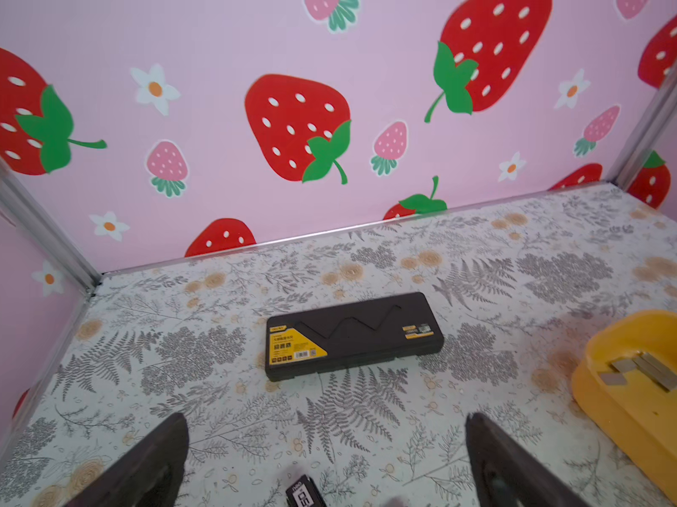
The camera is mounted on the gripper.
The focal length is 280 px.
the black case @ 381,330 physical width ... 9 cm
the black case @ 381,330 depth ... 41 cm
